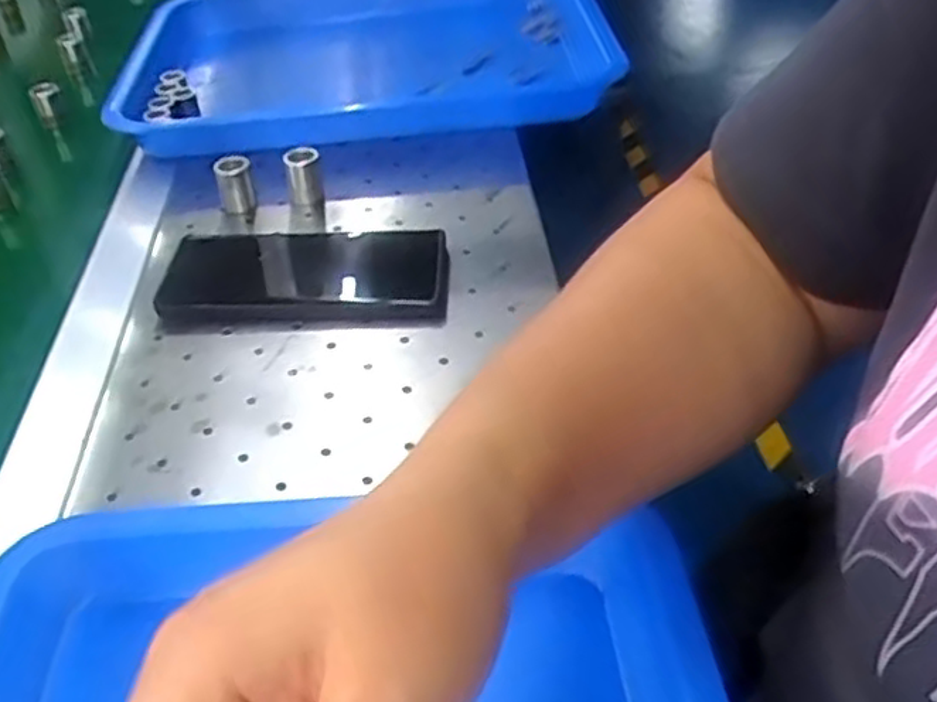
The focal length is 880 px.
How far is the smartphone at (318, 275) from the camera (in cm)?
51.0
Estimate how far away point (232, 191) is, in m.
0.57
